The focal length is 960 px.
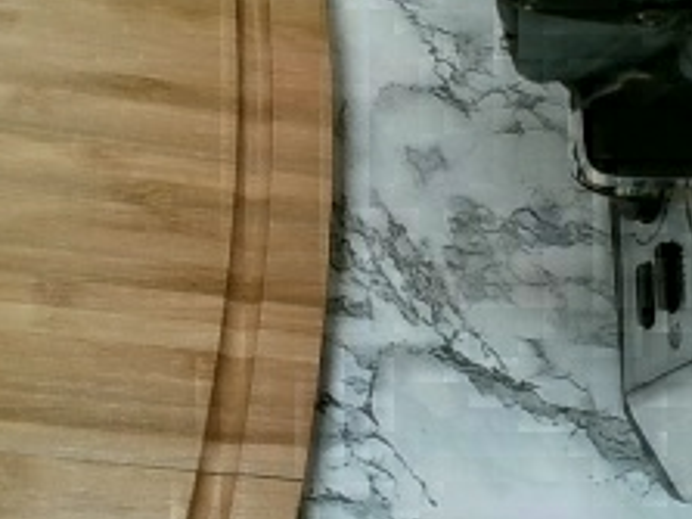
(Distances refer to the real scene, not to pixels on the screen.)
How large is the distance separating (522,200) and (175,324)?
107 mm

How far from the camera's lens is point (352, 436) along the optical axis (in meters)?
0.260

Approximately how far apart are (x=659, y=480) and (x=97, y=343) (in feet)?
0.507

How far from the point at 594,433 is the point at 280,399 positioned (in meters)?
0.089

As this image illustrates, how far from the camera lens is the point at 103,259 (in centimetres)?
25.3

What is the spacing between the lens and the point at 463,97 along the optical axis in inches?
11.45

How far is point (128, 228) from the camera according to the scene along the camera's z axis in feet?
0.840

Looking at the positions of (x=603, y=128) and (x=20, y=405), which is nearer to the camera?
(x=603, y=128)

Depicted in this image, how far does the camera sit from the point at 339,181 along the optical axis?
0.924 feet

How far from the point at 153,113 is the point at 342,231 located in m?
0.061

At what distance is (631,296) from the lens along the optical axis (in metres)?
0.237

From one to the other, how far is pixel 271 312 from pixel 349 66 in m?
0.085

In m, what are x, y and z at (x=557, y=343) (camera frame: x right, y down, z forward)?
(0.060, 0.024, 0.270)

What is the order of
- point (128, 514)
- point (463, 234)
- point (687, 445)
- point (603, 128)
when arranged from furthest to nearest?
point (463, 234) > point (128, 514) > point (687, 445) > point (603, 128)

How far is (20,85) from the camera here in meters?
0.266

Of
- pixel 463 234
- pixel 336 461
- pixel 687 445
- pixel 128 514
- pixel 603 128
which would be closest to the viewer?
pixel 603 128

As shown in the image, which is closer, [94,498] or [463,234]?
[94,498]

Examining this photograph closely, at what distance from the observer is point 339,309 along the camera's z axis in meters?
0.271

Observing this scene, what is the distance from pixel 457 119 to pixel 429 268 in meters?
0.048

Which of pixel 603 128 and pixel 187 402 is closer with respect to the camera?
pixel 603 128

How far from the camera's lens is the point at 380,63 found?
293mm

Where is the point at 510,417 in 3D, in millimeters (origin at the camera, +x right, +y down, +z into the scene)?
(46, 44, 263)

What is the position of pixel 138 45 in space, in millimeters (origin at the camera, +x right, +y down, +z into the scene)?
(-56, -59, 271)
